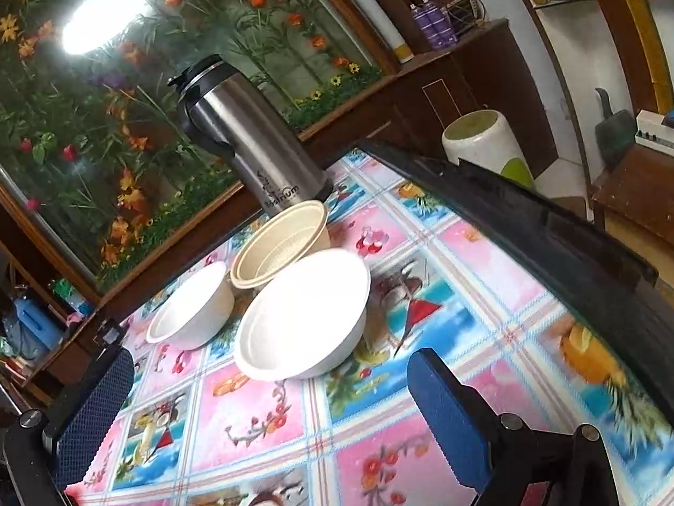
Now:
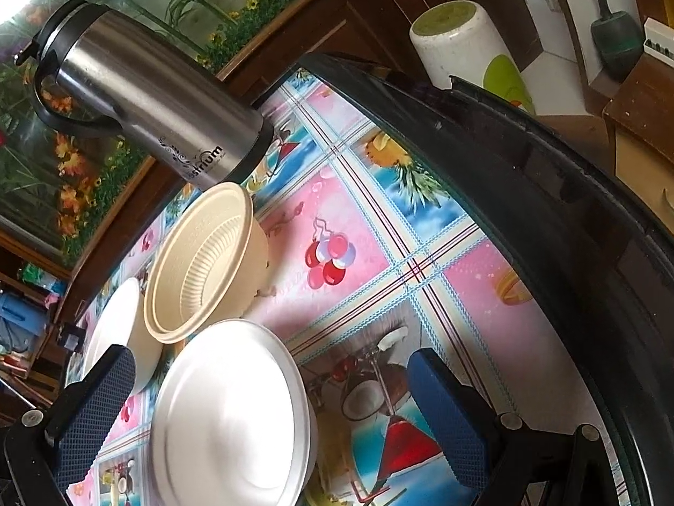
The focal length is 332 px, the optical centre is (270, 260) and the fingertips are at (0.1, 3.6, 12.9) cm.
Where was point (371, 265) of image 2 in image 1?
[397, 241]
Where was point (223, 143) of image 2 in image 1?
[298, 186]
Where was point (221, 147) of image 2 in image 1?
[298, 187]
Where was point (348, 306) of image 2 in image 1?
[383, 259]
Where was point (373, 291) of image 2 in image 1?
[398, 251]
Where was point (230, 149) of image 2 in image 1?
[301, 191]
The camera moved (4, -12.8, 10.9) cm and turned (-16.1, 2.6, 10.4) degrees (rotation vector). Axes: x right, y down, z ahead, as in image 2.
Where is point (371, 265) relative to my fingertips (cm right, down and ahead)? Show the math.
Same point in image 1: (397, 241)
Lens distortion: small
With the camera's turn undone = (397, 241) rotated by (16.1, -2.6, -10.4) degrees = (373, 122)
Parallax in y = 122 - 265 = -143 px
Pixels from centre = 122 - 260 = -138 px
Depth = (focal length * move down - pixels from centre * move ahead) / parallax = (332 * (-12.8) - (-138) * 10.9) / (-143) = (-4249.6 - (-1504.2)) / (-143) = -2745.4 / (-143) = 19.2 cm
Right of the camera ~ 6.0 cm
Down from the camera ~ 0.3 cm
From the fingertips = (right, down, depth) - fingertips = (6.0, 0.3, 19.2) - (0.1, 3.6, 12.9) = (5.9, -3.3, 6.3) cm
Between the fingers? no
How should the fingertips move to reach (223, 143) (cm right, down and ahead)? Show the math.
Same point in image 1: (298, 186)
Lens distortion: small
With the camera's turn undone = (298, 186) rotated by (16.1, -2.6, -10.4) degrees = (261, 76)
Parallax in y = 76 - 143 = -67 px
Pixels from centre = 76 - 260 = -184 px
Depth = (focal length * move down - pixels from centre * move ahead) / parallax = (332 * (-12.8) - (-184) * 10.9) / (-67) = (-4249.6 - (-2005.6)) / (-67) = -2244 / (-67) = 33.5 cm
Right of the camera ~ -5.0 cm
Down from the camera ~ -12.4 cm
From the fingertips = (right, down, depth) - fingertips = (-5.0, -12.4, 33.5) - (0.1, 3.6, 12.9) = (-5.1, -16.0, 20.6) cm
Between the fingers? no
